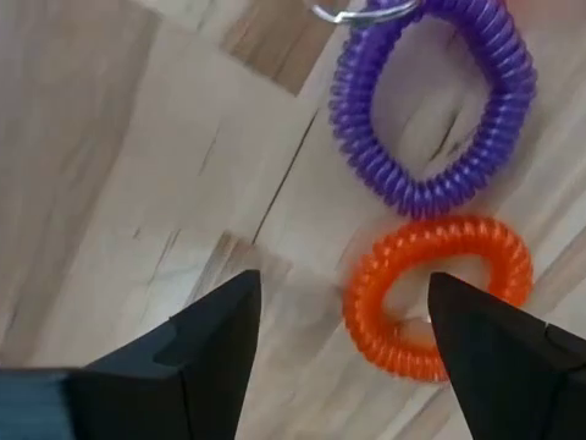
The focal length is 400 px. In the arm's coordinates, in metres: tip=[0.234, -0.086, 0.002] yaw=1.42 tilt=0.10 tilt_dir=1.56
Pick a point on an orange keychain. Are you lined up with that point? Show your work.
Orange keychain: at (377, 276)
Going straight down, the gripper lands at: (353, 293)
Gap right in the image ≈ 0.005 m
Gap up in the image ≈ 0.007 m
Image right, in the arm's axes = (cos(yaw), sin(yaw)) = (cos(1.42), sin(1.42)) = (0.150, 0.989)
Image up, in the arm's axes = (-sin(yaw), cos(yaw)) = (-0.989, 0.150)
Move = gap right × image right + gap up × image up = 0.005 × (0.150, 0.989) + 0.007 × (-0.989, 0.150) = (-0.006, 0.006) m
Target = tip + move = (0.234, -0.086) + (-0.006, 0.006) = (0.228, -0.080) m
Distance to move = √((-0.006)² + 0.006²) = 0.008 m
Lined up (within 0.02 m)? 0.008 < 0.02, so yes
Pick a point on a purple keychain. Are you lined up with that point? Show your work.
Purple keychain: at (435, 108)
Going straight down, the gripper lands at: (353, 293)
Gap right in the image ≈ 0.018 m
Gap up in the image ≈ 0.049 m
Image right, in the arm's axes = (cos(yaw), sin(yaw)) = (cos(1.42), sin(1.42)) = (0.150, 0.989)
Image up, in the arm's axes = (-sin(yaw), cos(yaw)) = (-0.989, 0.150)
Move = gap right × image right + gap up × image up = 0.018 × (0.150, 0.989) + 0.049 × (-0.989, 0.150) = (-0.046, 0.025) m
Target = tip + move = (0.234, -0.086) + (-0.046, 0.025) = (0.188, -0.061) m
Distance to move = √((-0.046)² + 0.025²) = 0.052 m
Lined up (within 0.02 m)? 0.052 ≥ 0.02, so no
